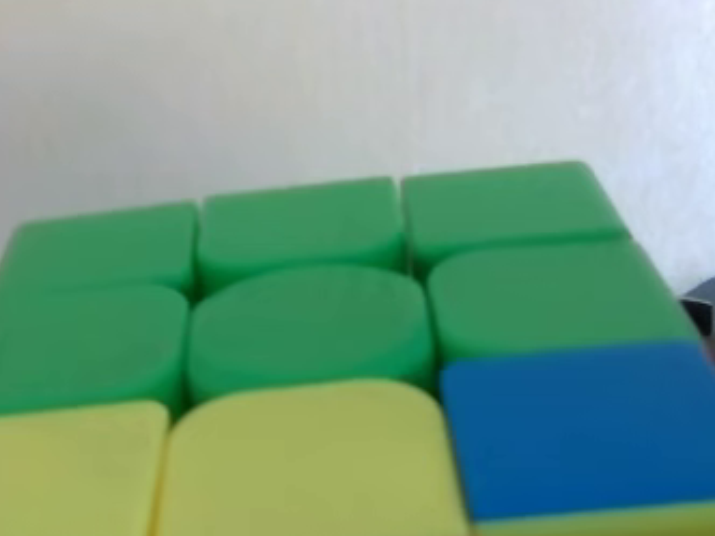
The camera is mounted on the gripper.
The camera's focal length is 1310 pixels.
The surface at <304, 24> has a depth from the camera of 408 mm.
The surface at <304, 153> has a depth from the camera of 418 mm.
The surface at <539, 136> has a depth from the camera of 491 mm.
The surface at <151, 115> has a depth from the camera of 377 mm.
